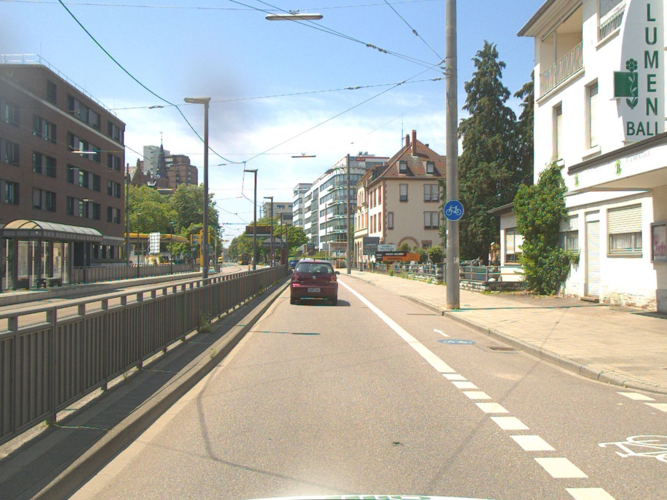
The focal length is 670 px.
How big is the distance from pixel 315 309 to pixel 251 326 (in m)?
6.57

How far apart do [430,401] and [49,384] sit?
12.5 ft

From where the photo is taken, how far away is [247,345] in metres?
12.3

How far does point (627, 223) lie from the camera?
19.0 meters

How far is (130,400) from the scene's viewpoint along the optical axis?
6.68 meters

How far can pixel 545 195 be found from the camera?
24563 mm

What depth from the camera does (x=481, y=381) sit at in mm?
8773

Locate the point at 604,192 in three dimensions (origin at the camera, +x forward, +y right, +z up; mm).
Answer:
(16850, 6812, 1379)

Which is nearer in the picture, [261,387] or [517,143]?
[261,387]

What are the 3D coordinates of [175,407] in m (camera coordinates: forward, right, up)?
(6.92, -1.62, -1.54)

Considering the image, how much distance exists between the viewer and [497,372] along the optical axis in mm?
9527

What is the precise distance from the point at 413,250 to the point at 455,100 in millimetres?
54902

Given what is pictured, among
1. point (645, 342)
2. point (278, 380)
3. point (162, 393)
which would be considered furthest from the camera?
point (645, 342)

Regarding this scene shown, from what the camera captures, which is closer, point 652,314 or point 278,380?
point 278,380

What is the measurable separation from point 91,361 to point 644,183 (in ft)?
45.7

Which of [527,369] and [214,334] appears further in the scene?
[214,334]

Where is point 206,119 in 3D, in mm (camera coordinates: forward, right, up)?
(14461, -2727, 2671)

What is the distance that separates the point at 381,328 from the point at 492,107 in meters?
34.0

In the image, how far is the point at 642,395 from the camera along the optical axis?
25.4 feet

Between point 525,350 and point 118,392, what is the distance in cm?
777

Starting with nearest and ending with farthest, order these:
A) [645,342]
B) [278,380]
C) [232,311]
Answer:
[278,380] → [645,342] → [232,311]

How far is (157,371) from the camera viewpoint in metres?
8.47

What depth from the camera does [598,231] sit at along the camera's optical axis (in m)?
21.0
